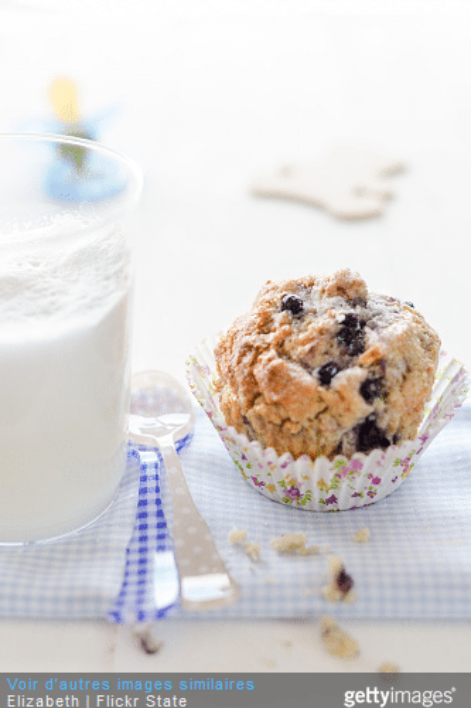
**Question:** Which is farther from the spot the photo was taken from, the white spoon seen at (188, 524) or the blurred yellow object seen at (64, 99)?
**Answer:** The blurred yellow object is the farther one.

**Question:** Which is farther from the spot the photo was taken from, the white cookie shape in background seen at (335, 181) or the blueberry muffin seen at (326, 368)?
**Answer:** The white cookie shape in background is the farther one.

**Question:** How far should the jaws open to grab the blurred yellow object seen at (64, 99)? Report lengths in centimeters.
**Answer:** I'd say 1.3cm.

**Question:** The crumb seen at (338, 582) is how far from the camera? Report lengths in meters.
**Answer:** Somewhere near 0.330m.

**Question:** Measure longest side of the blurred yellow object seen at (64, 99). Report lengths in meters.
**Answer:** I make the blurred yellow object seen at (64, 99) about 0.023m.

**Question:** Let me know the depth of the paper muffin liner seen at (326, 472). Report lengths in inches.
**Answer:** About 13.8in.

